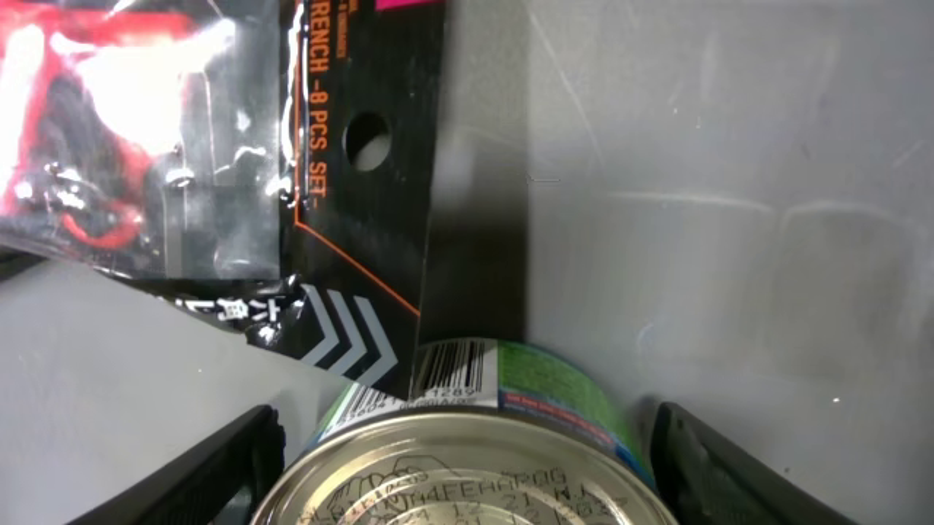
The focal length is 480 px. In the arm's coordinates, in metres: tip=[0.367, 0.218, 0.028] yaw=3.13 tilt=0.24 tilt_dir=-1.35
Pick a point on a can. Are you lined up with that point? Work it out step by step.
Can: pixel (504, 451)
Spot straight below the gripper: (463, 430)
Error right in the picture ≈ 0.008 m
Error up in the picture ≈ 0.010 m (measured parallel to the ground, though from here the point appears below the landing spot)
Picture right, in the arm's axes = (cos(yaw), sin(yaw)) = (cos(3.13), sin(3.13)) = (-1.000, 0.012)
Picture up, in the arm's axes = (-sin(yaw), cos(yaw)) = (-0.012, -1.000)
Move = error right × picture right + error up × picture up = 0.008 × (-1.000, 0.012) + 0.010 × (-0.012, -1.000) = (-0.008, -0.010) m
Target = tip + move = (0.367, 0.218) + (-0.008, -0.010) = (0.359, 0.208) m
Length of the move = √((-0.008)² + (-0.010)²) = 0.013 m
Lined up (within 0.02 m)? 0.013 < 0.02, so yes
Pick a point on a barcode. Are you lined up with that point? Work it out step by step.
Barcode: pixel (453, 365)
Spot straight below the gripper: (463, 430)
Error right in the picture ≈ -0.001 m
Error up in the picture ≈ 0.017 m
Picture right, in the arm's axes = (cos(yaw), sin(yaw)) = (cos(3.13), sin(3.13)) = (-1.000, 0.012)
Picture up, in the arm's axes = (-sin(yaw), cos(yaw)) = (-0.012, -1.000)
Move = error right × picture right + error up × picture up = -0.001 × (-1.000, 0.012) + 0.017 × (-0.012, -1.000) = (0.001, -0.017) m
Target = tip + move = (0.367, 0.218) + (0.001, -0.017) = (0.368, 0.201) m
Length of the move = √(0.001² + (-0.017)²) = 0.017 m
Lined up (within 0.02 m)? 0.017 < 0.02, so yes
